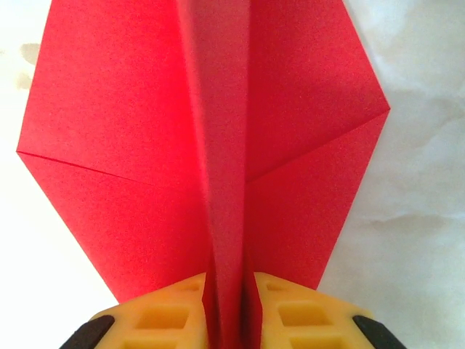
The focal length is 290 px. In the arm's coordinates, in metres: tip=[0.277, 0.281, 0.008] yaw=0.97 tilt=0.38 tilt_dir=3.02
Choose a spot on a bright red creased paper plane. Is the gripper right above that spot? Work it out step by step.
Bright red creased paper plane: pixel (218, 146)
Where the gripper would land: (234, 285)
Gap right in the image ≈ -0.004 m
Gap up in the image ≈ 0.045 m
Image right, in the arm's axes = (cos(yaw), sin(yaw)) = (cos(0.97), sin(0.97)) = (0.565, 0.825)
Image up, in the arm's axes = (-sin(yaw), cos(yaw)) = (-0.825, 0.565)
Move = gap right × image right + gap up × image up = -0.004 × (0.565, 0.825) + 0.045 × (-0.825, 0.565) = (-0.039, 0.022) m
Target = tip + move = (0.277, 0.281) + (-0.039, 0.022) = (0.238, 0.303) m
Distance to move = √((-0.039)² + 0.022²) = 0.045 m
Lined up (within 0.02 m)? 0.045 ≥ 0.02, so no
